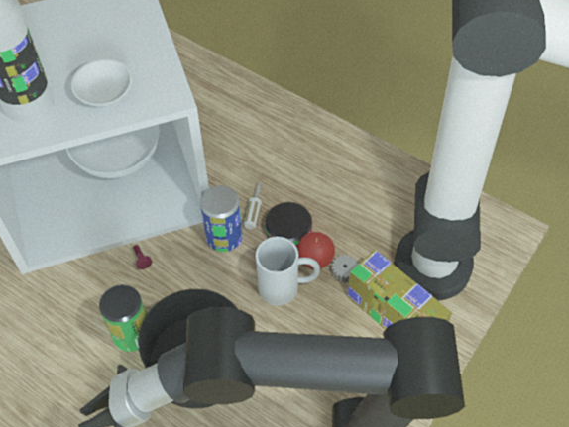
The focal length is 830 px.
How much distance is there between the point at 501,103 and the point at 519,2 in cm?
17.9

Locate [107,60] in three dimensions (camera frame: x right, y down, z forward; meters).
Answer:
(-0.271, -0.234, 1.275)

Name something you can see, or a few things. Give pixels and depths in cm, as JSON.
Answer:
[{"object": "gear", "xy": [343, 267], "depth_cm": 144.3}, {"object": "can", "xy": [123, 315], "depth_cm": 128.8}, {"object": "bowl", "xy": [101, 82], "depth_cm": 127.8}]

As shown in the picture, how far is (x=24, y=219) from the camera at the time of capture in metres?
1.510

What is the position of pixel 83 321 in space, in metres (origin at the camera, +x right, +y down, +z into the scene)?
(-0.341, 0.184, 1.417)

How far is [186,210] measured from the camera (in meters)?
1.518

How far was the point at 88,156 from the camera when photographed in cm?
157.1

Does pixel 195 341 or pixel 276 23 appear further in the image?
pixel 276 23

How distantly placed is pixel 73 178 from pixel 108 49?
1.076 ft

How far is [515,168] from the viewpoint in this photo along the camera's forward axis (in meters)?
2.512

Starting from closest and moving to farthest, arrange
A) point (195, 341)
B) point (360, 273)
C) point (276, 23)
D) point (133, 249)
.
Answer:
point (195, 341)
point (360, 273)
point (133, 249)
point (276, 23)

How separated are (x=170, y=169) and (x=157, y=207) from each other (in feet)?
0.282

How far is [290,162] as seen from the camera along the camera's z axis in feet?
5.221

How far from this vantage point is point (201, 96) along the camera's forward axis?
5.517ft

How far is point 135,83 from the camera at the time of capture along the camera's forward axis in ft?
4.205

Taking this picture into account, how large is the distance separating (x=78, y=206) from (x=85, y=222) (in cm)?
3.8

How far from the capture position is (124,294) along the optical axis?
1.307 metres

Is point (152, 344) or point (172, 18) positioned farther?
point (172, 18)
